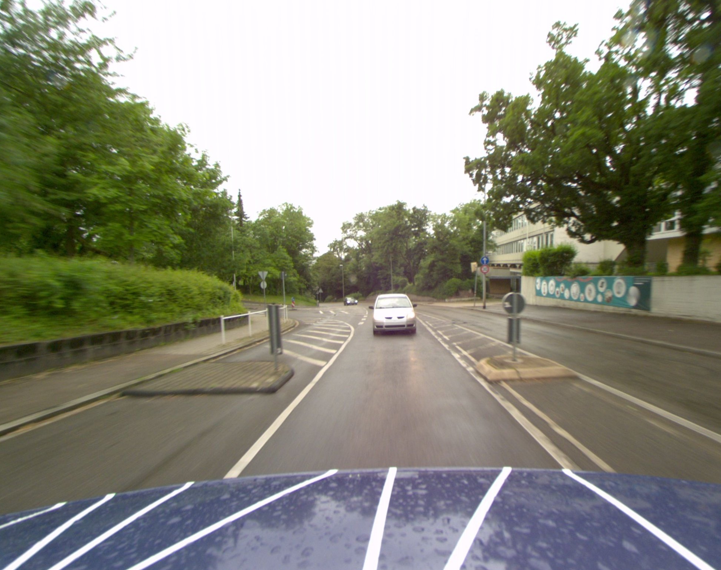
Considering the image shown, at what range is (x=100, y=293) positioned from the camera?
30.0 ft

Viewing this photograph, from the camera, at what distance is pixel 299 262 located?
58.1 metres

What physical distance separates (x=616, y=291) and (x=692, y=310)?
13.8 ft

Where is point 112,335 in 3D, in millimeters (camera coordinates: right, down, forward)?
(-6165, 1285, 9184)

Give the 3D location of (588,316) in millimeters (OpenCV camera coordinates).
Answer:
(11485, 1540, 15806)

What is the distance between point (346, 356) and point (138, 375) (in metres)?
4.59

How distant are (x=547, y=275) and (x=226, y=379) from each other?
22.5 metres

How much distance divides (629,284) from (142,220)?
64.9 ft

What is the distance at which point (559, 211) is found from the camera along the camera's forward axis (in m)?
17.0

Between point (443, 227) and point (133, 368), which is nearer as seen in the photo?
point (133, 368)

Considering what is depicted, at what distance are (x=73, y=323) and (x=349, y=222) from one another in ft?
230

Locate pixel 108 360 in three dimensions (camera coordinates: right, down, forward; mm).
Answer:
(-6051, 1858, 8840)

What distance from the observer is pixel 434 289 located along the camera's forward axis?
156ft

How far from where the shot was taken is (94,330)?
9036mm

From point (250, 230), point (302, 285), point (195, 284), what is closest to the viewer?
point (195, 284)

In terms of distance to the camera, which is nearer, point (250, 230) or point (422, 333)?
point (422, 333)

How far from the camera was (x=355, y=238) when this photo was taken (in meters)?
69.0

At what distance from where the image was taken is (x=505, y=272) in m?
51.6

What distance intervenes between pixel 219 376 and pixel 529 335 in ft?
31.6

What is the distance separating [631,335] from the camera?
9440mm

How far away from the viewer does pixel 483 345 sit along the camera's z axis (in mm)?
9869

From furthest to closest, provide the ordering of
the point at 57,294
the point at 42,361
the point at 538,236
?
the point at 538,236 > the point at 57,294 > the point at 42,361

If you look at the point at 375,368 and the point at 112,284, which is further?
the point at 112,284
